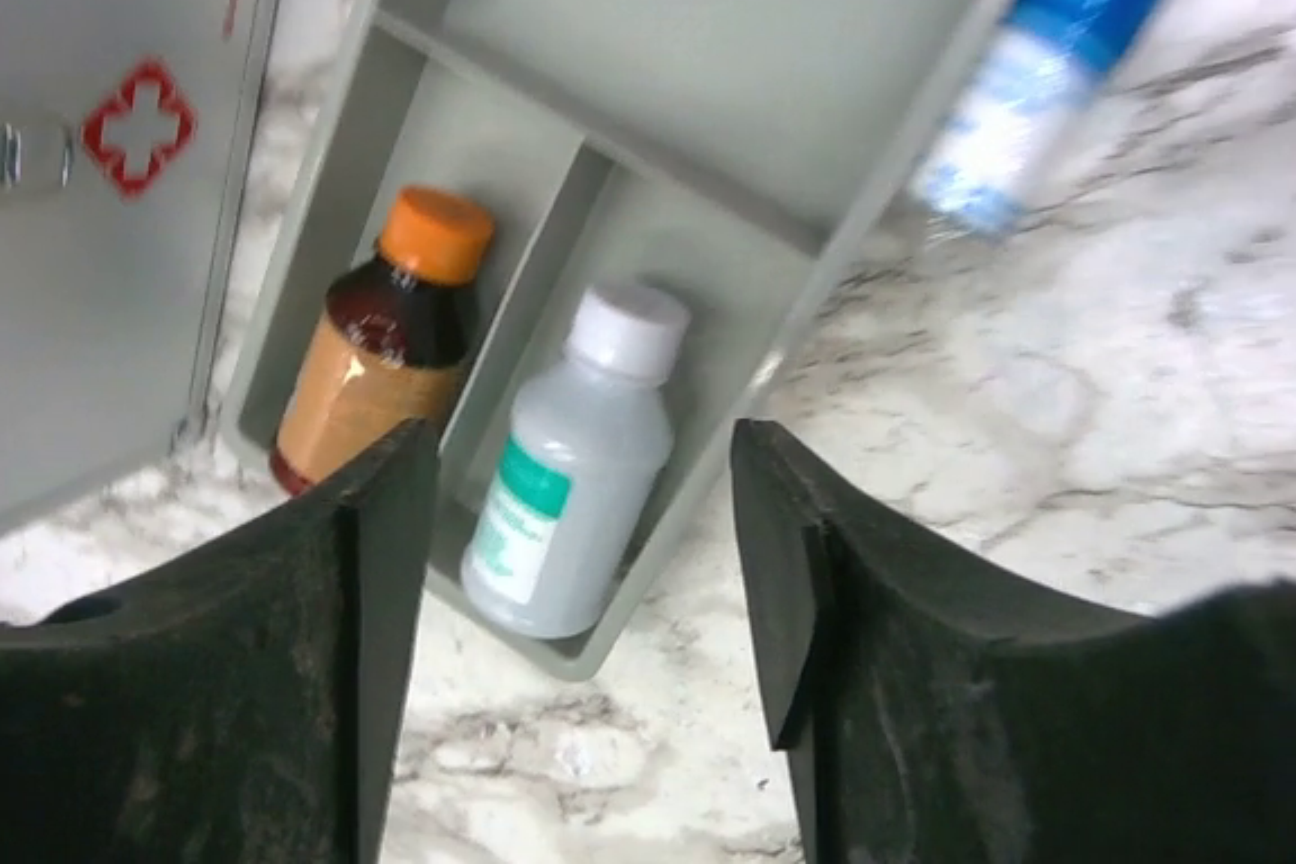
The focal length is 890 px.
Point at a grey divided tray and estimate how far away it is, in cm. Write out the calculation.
Position in the image: (678, 21)
Endpoints: (343, 55), (819, 304)
Size in pixels = sqrt((819 - 343)**2 + (304 - 55)**2) = 537 px
Physical size ~ 14.3 cm
Depth = focal length * physical size / size in pixels = 890 * 14.3 / 537 = 23.7 cm
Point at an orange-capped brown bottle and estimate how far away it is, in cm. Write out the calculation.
Position in the image: (388, 352)
Endpoints: (318, 324), (460, 374)
Size in pixels = sqrt((460 - 318)**2 + (374 - 324)**2) = 151 px
Physical size ~ 4.2 cm
Depth = focal length * physical size / size in pixels = 890 * 4.2 / 151 = 24.8 cm
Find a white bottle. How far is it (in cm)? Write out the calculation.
Position in the image: (588, 448)
Endpoints: (523, 632), (638, 286)
Size in pixels = sqrt((638 - 523)**2 + (632 - 286)**2) = 365 px
Physical size ~ 10.4 cm
Depth = focal length * physical size / size in pixels = 890 * 10.4 / 365 = 25.4 cm
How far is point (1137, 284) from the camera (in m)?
0.219
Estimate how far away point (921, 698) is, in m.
0.062
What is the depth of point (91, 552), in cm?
37.3
